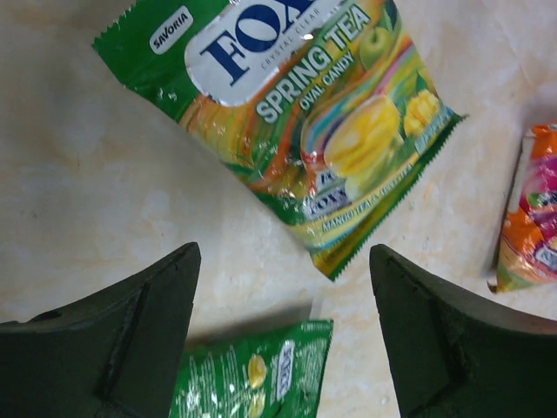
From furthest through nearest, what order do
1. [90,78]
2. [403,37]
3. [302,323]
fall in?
[302,323] → [403,37] → [90,78]

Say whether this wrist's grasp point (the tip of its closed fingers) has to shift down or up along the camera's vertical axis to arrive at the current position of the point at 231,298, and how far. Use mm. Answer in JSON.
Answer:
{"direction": "down", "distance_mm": 35}

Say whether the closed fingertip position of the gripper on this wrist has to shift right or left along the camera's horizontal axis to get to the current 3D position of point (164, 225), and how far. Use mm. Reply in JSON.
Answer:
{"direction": "left", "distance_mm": 63}

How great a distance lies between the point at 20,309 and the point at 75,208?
2.19 inches

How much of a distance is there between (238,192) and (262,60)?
0.231 feet

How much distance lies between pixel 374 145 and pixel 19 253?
18.1 cm

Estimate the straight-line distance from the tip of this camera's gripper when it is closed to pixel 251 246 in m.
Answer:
0.057

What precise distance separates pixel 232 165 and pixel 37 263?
10.3cm

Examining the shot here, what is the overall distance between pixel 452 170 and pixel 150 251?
218 millimetres

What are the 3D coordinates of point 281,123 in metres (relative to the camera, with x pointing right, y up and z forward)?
(-0.001, 0.040, 0.159)

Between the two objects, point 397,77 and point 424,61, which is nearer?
point 397,77

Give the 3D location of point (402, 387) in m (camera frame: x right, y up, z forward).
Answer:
(0.038, -0.056, 0.107)

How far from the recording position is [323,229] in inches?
7.44

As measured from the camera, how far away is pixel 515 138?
0.276 metres

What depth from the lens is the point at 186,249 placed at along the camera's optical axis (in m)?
0.136

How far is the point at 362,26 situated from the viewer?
16.3 centimetres

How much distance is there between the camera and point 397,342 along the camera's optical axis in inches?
4.41

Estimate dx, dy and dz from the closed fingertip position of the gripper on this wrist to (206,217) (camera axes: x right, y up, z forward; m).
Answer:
(-0.043, 0.015, 0.037)

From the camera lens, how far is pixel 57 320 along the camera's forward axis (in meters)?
0.070

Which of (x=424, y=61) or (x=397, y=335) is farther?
(x=424, y=61)

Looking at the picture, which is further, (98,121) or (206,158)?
(206,158)

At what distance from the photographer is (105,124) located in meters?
0.155

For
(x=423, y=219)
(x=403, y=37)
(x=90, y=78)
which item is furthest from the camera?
(x=423, y=219)

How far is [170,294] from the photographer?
4.38 inches

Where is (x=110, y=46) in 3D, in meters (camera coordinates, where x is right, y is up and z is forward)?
(-0.065, 0.061, 0.127)

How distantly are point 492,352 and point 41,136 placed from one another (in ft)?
0.580

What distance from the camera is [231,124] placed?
0.152 metres
